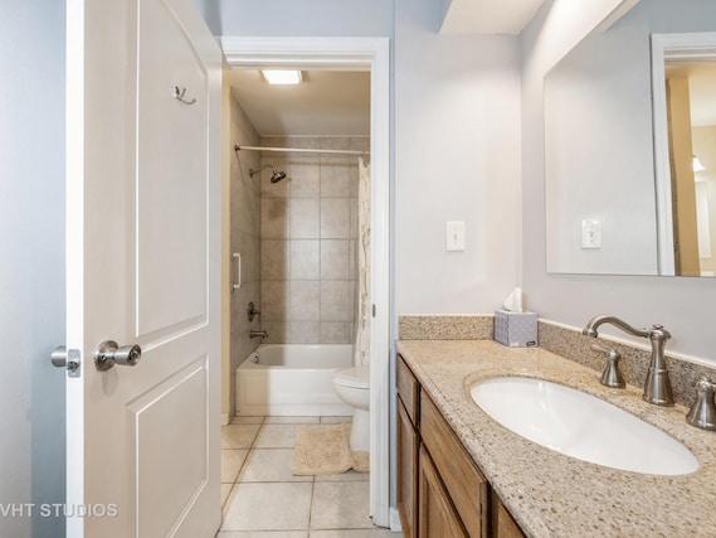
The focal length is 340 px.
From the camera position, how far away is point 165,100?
38.9 inches

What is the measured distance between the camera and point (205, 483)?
49.7 inches

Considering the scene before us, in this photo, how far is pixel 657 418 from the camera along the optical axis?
2.30 ft

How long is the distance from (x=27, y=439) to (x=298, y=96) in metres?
2.49

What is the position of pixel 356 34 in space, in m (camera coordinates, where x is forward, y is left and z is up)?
(1.46, 0.01, 1.02)

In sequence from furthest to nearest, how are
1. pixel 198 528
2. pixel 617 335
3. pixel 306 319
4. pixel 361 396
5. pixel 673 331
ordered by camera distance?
pixel 306 319 → pixel 361 396 → pixel 198 528 → pixel 617 335 → pixel 673 331

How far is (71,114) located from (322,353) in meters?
2.85

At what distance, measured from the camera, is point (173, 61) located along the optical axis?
102 centimetres

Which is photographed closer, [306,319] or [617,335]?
[617,335]

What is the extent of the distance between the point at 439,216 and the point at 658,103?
725 millimetres

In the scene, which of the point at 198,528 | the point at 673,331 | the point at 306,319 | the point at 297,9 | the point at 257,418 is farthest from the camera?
the point at 306,319

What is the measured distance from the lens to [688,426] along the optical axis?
665 mm

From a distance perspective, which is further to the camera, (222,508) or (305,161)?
(305,161)

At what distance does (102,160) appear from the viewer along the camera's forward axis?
2.37 feet

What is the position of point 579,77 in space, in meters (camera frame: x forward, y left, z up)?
(1.16, -0.73, 0.63)

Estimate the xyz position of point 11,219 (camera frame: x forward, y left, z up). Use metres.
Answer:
(0.71, 0.78, 0.11)

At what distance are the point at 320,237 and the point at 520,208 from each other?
2.18 m

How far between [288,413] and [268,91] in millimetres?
2403

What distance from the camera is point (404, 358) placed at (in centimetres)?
124

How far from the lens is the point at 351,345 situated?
3.32 metres

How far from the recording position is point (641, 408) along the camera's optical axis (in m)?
0.75

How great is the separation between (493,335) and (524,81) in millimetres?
1078

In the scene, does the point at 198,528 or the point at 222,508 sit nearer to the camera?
the point at 198,528
